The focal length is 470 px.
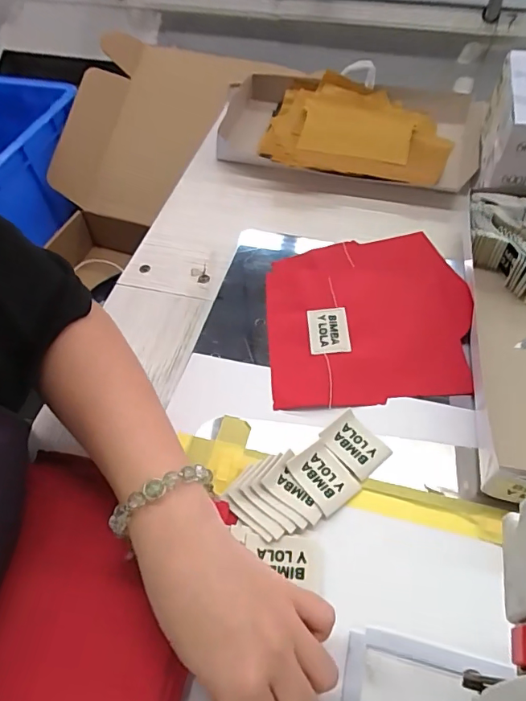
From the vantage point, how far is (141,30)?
3.168ft

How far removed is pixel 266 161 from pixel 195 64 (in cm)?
34.8

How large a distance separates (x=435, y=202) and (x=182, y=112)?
1.720 ft

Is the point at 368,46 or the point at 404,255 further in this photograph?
the point at 368,46

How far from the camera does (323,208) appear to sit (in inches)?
22.11

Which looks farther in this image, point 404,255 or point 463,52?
point 463,52

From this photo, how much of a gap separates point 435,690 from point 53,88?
0.984m

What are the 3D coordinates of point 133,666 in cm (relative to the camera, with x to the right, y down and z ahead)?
(-7.4, 18.1, 26.9)

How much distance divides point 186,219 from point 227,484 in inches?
13.39

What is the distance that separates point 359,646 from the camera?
11.22 inches

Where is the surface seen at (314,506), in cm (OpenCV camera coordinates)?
(3.6, 10.9, 32.9)

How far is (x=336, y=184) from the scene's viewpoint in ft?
1.874

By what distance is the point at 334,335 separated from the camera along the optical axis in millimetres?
421

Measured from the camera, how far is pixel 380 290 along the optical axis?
0.449 m

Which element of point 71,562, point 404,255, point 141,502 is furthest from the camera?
point 404,255

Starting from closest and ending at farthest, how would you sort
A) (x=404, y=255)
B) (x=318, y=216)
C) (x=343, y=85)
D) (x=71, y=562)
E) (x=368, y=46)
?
(x=71, y=562), (x=404, y=255), (x=318, y=216), (x=343, y=85), (x=368, y=46)

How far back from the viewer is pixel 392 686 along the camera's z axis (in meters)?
0.273

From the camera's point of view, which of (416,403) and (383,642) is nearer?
(383,642)

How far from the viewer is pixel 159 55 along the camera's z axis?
0.812 m

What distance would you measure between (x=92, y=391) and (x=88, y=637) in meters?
0.146

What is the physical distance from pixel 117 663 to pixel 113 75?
0.899 m

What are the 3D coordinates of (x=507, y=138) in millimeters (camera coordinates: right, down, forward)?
(240, -208, 460)

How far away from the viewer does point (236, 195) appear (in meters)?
0.584
